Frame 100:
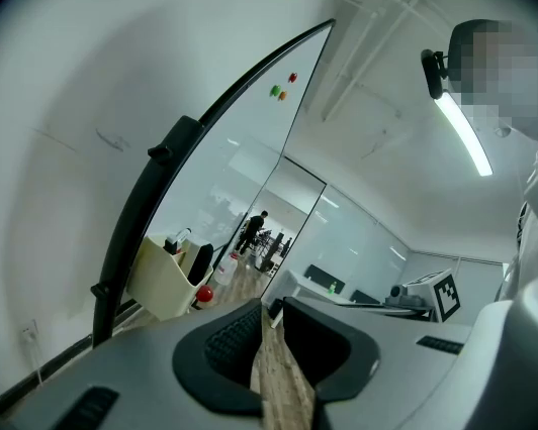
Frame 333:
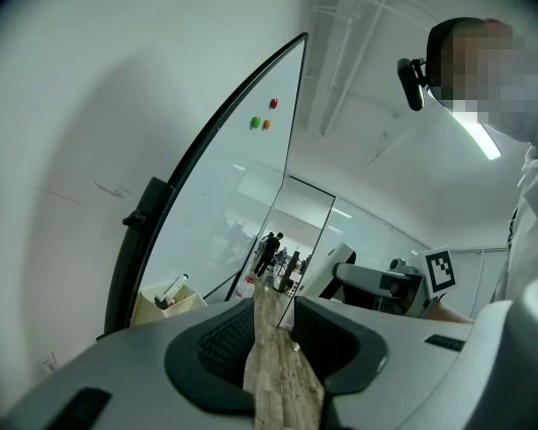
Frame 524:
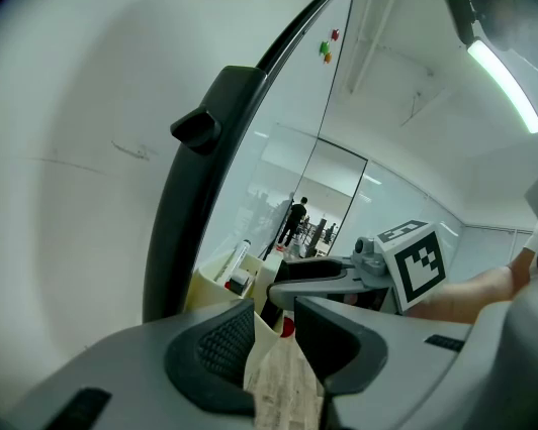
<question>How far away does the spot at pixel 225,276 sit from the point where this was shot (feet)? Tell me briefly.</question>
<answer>Approximately 0.6 feet.</answer>
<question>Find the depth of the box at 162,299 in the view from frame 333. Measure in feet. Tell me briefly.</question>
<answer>Depth: 0.6 feet.</answer>
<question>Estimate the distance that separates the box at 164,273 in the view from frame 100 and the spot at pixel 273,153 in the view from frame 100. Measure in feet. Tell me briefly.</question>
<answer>About 2.9 feet.</answer>
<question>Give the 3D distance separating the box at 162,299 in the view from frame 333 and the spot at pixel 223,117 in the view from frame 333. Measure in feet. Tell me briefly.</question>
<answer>About 1.0 feet, straight-line.</answer>
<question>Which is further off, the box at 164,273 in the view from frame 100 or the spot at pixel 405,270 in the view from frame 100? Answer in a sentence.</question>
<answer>The spot at pixel 405,270 in the view from frame 100 is the farther one.</answer>
